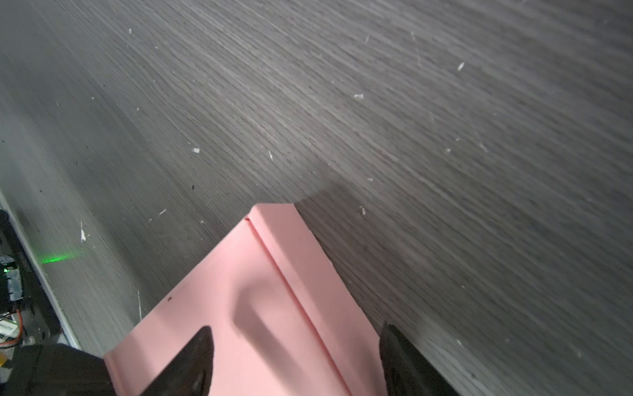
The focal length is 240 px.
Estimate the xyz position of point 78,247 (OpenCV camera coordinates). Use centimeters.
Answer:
(-24.8, 4.8, 22.5)

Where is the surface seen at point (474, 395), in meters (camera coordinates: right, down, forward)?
(0.069, 0.082, 0.109)

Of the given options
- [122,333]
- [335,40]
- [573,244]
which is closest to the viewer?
[573,244]

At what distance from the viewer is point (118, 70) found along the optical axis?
0.612 ft

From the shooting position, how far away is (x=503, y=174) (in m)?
0.102

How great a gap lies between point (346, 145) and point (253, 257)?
6.9 centimetres

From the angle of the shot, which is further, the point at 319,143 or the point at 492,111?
the point at 319,143

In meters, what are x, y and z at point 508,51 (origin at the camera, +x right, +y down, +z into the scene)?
(0.074, -0.053, 0.100)

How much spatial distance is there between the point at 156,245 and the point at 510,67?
9.26 inches

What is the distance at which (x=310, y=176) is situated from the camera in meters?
0.131

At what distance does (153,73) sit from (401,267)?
0.211m

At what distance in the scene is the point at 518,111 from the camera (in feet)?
0.327

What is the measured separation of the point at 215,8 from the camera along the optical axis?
14.8 cm

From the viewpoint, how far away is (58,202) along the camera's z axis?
235 millimetres

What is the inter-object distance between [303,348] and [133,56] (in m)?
0.230

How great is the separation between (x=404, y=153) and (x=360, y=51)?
5.2cm

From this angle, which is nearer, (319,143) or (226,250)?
(226,250)

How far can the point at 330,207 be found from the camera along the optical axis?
0.128 metres

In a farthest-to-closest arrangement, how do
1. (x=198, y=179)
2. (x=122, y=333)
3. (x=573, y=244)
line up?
(x=122, y=333), (x=198, y=179), (x=573, y=244)

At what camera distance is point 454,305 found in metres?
0.110

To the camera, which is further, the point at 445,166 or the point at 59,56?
the point at 59,56

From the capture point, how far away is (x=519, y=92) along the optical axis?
9.9cm

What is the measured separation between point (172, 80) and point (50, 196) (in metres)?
0.224
